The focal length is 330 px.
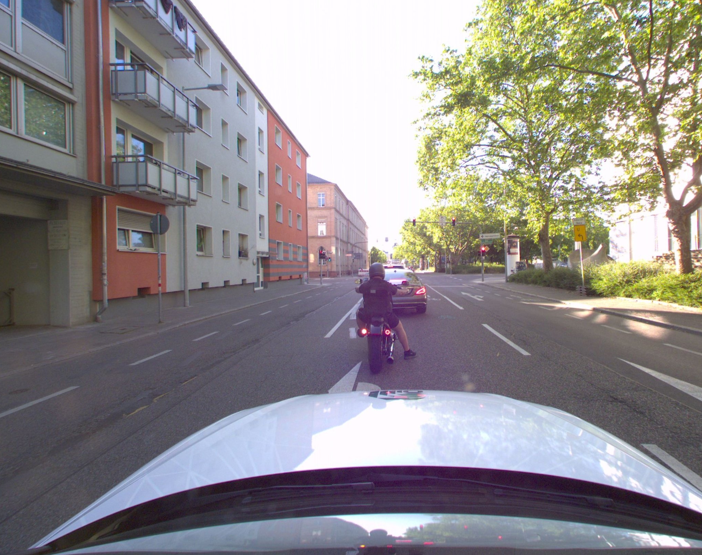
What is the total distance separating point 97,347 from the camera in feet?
26.2

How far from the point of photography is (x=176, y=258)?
543 inches

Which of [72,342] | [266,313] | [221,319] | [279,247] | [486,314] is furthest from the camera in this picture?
[279,247]

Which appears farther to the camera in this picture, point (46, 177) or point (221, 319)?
point (221, 319)

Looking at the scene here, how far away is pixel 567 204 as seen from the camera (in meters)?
19.6

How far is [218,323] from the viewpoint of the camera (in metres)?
10.3

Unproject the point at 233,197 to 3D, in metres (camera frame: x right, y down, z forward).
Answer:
(-6.05, -4.19, 18.28)

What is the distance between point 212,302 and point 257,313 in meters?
4.45

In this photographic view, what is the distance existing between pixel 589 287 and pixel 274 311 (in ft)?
43.5

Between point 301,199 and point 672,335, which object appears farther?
point 301,199

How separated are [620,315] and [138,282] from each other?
15.3 m

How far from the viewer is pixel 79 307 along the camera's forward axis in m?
10.2

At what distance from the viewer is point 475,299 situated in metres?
14.5

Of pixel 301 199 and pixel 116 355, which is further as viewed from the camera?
pixel 301 199

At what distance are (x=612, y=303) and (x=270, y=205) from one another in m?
20.1

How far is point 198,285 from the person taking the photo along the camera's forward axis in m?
15.2

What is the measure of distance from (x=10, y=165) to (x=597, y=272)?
18817 millimetres

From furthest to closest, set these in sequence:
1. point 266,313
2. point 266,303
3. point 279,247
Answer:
point 279,247, point 266,303, point 266,313

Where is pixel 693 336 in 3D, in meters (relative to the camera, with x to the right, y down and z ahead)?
(7.38, 1.26, 6.33)

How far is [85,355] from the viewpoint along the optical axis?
733 centimetres

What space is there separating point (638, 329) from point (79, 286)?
14491mm

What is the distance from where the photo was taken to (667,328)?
7104mm

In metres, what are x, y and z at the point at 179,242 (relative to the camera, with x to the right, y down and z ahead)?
(-6.61, -1.38, 13.98)
